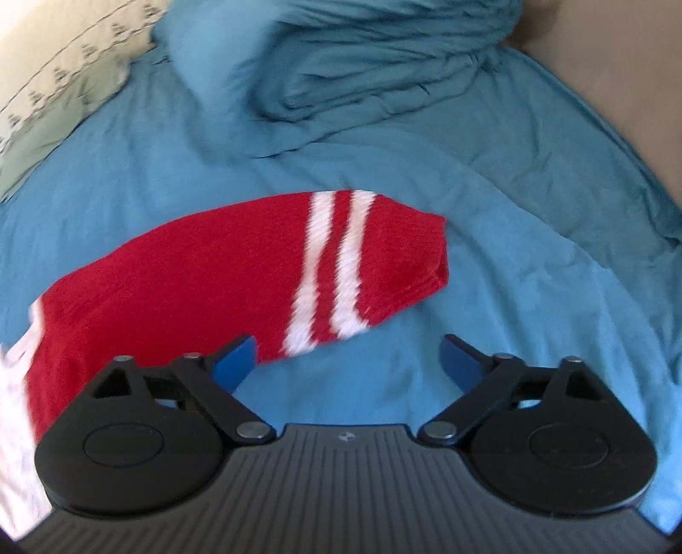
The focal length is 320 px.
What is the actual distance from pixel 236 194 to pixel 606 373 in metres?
0.36

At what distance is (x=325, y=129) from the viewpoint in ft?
1.03

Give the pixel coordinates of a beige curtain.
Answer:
[617, 76]

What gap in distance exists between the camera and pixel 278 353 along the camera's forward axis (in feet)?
0.65

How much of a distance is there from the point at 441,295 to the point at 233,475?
19.4 centimetres

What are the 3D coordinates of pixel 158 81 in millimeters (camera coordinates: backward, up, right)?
(-596, 492, -482)

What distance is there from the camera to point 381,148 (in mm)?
299

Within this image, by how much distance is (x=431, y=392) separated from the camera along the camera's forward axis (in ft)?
0.60

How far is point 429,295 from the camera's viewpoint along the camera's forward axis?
216mm

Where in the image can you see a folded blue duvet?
(375, 64)

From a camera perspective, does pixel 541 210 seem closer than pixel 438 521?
No

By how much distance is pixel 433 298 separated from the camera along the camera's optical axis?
0.711ft

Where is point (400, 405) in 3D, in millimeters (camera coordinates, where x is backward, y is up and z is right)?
(-183, -81, 33)

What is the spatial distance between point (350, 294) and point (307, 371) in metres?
0.06

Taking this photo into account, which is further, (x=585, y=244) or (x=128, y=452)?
(x=585, y=244)

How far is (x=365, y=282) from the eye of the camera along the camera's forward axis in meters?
0.21

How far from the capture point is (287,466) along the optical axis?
4.9 centimetres

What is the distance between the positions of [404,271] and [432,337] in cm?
4.9

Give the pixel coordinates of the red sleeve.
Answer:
[239,264]

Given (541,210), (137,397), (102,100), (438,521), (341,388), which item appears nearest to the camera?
(438,521)
